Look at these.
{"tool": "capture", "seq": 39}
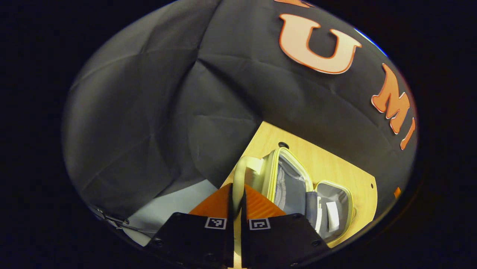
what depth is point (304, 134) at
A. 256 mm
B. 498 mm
B. 498 mm
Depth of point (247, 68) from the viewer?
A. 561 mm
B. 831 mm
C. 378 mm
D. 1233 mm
C. 378 mm
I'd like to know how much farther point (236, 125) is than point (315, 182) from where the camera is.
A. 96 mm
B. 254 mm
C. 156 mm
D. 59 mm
B. 254 mm
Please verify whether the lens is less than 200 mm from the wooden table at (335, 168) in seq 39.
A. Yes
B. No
B. No
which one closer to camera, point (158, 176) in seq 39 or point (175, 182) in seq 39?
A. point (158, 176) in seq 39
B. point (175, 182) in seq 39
A. point (158, 176) in seq 39
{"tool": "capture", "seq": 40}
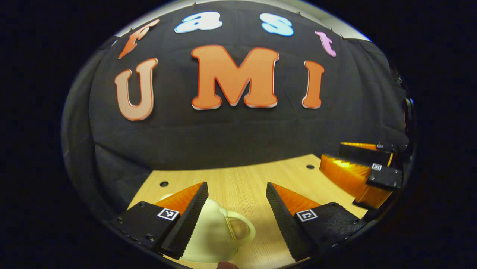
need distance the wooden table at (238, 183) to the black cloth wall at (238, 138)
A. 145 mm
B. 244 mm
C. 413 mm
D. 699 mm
B. 244 mm
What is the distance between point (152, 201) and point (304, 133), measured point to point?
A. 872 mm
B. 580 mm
A. 872 mm
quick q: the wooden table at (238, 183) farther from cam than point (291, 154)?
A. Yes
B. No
B. No
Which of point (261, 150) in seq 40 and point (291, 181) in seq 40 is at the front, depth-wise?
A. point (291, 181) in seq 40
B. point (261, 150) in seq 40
A. point (291, 181) in seq 40
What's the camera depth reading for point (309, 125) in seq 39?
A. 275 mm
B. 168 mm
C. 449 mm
C. 449 mm
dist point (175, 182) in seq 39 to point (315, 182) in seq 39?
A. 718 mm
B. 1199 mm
A. 718 mm
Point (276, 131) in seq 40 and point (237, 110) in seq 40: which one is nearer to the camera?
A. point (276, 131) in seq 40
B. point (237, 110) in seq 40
B. point (237, 110) in seq 40
